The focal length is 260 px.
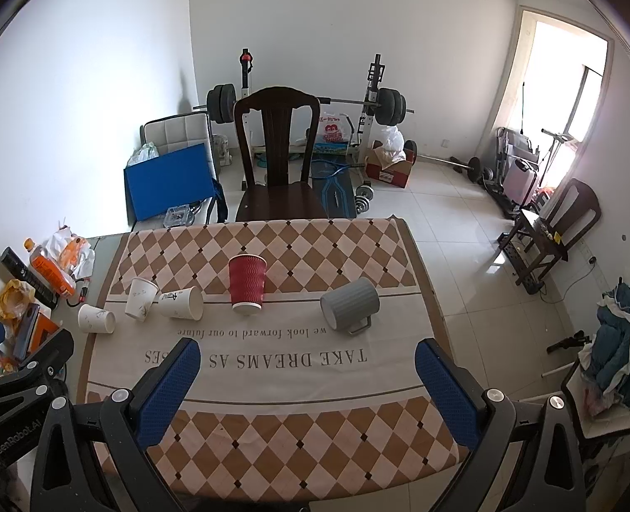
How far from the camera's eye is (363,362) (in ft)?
1.637

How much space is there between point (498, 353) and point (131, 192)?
90.18 inches

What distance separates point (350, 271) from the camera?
64.5 centimetres

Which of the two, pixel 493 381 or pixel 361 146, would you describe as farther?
pixel 361 146

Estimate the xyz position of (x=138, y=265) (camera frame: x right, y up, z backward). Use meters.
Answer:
(-0.503, -0.021, -0.608)

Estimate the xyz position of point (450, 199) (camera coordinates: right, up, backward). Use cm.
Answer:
(128.6, 54.8, -216.3)

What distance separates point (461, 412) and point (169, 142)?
5.110 feet

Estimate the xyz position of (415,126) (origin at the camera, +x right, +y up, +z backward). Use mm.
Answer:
(1051, 1354, -2274)

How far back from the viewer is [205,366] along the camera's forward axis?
465mm

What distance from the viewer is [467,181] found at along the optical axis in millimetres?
2465

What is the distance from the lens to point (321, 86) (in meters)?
1.912

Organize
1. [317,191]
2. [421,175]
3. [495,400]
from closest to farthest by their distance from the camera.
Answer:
[495,400] < [317,191] < [421,175]

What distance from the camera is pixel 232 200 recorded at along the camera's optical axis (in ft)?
6.282

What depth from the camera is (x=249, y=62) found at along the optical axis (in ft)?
4.891

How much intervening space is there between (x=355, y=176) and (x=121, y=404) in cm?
231.5

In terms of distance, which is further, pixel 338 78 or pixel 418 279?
pixel 338 78

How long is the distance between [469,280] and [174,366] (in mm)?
1884

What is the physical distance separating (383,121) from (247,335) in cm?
197.2

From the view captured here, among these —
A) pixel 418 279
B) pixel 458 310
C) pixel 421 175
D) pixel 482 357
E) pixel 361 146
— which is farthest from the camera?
pixel 421 175

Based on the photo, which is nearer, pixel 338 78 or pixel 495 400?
pixel 495 400

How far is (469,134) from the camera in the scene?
2.292m

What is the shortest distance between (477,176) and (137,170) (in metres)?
3.115

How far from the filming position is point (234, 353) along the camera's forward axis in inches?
19.26
